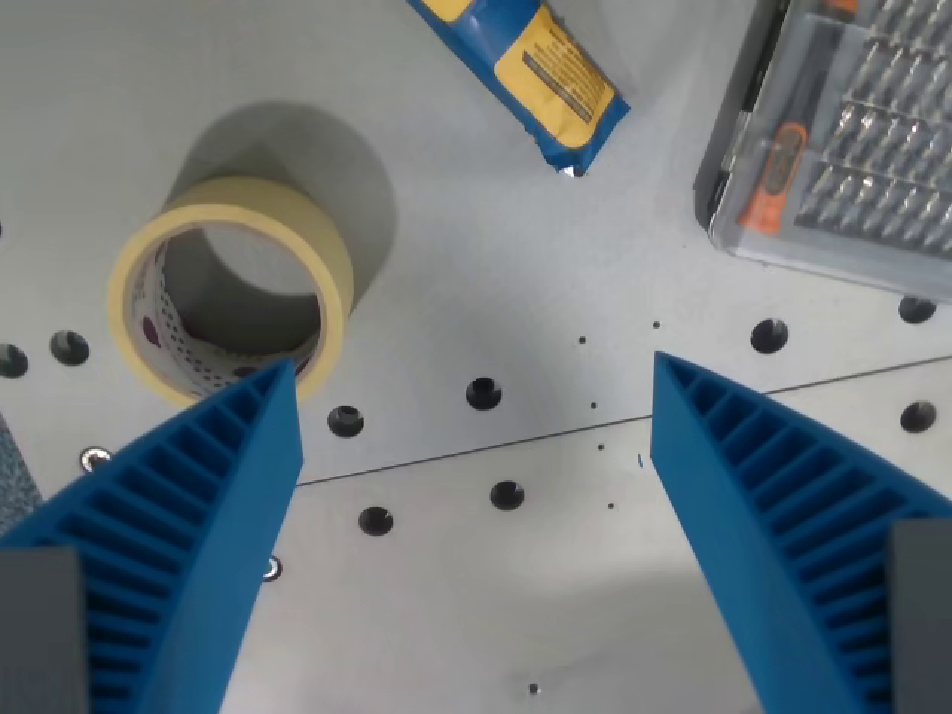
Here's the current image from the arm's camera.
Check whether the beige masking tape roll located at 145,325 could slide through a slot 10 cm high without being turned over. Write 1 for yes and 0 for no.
1

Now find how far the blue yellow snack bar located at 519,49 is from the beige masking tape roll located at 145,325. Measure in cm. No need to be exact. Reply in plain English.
About 19 cm, straight-line.

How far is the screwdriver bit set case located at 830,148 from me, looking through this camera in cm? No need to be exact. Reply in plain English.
38 cm or so.

